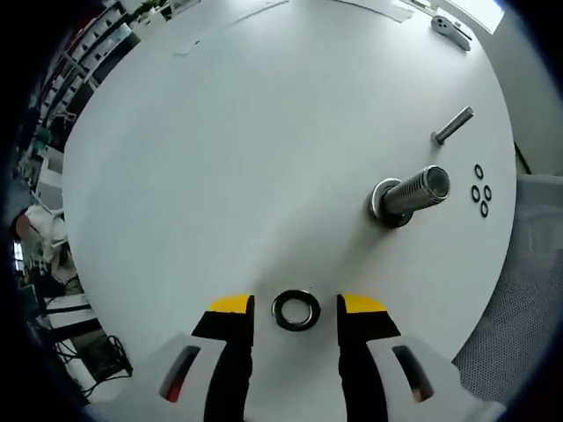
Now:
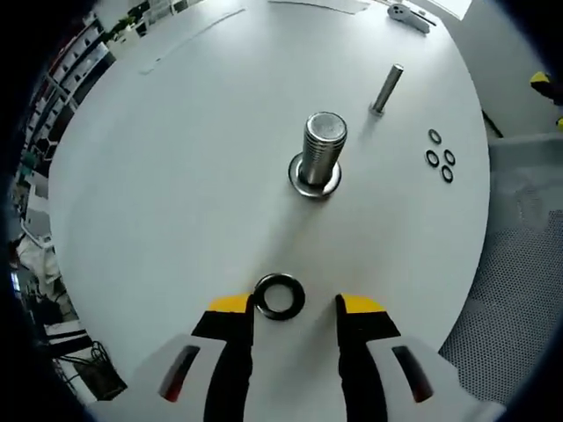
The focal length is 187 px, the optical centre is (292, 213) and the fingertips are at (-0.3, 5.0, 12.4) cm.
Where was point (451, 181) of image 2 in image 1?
[486, 216]
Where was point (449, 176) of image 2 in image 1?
[486, 211]
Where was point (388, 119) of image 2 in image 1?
[445, 150]
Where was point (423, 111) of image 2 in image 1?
[471, 143]
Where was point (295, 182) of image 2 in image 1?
[373, 208]
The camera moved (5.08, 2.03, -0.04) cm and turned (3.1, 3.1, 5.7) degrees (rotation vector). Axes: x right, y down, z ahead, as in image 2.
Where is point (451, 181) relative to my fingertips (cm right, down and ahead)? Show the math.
In image 1: (486, 216)
Lens distortion: large, but it has little effect on this depth
With the camera's turn undone = (486, 216) rotated by (-3.1, -3.1, -5.7) degrees = (466, 208)
Parallax in y = 208 - 181 = 27 px
Pixels from centre = 208 - 213 = -5 px
Depth = (focal length * move down - pixels from centre * move ahead) / parallax = (187 * 2.03 - (-5) * (-0.04)) / 27 = (379.61 - 0.2) / 27 = 379.41 / 27 = 14.1 cm
Right of the camera ≈ 16.8 cm
Down from the camera ≈ -3.4 cm
Offset = (right, down, depth) - fingertips = (16.8, -3.4, 14.1) - (-0.3, 5.0, 12.4) = (17.1, -8.4, 1.7) cm
If I closed now, would that point be between the fingertips? no
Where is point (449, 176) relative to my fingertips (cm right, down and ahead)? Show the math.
In image 1: (486, 211)
Lens distortion: large, but it has little effect on this depth
With the camera's turn undone = (486, 211) rotated by (-3.1, -3.1, -5.7) degrees = (465, 203)
Parallax in y = 203 - 176 = 27 px
Pixels from centre = 203 - 213 = -10 px
Depth = (focal length * move down - pixels from centre * move ahead) / parallax = (187 * 2.03 - (-10) * (-0.04)) / 27 = (379.61 - 0.4) / 27 = 379.21 / 27 = 14.0 cm
Right of the camera ≈ 16.4 cm
Down from the camera ≈ -3.9 cm
Offset = (right, down, depth) - fingertips = (16.4, -3.9, 14.0) - (-0.3, 5.0, 12.4) = (16.7, -8.9, 1.6) cm
If I closed now, would that point be between the fingertips? no
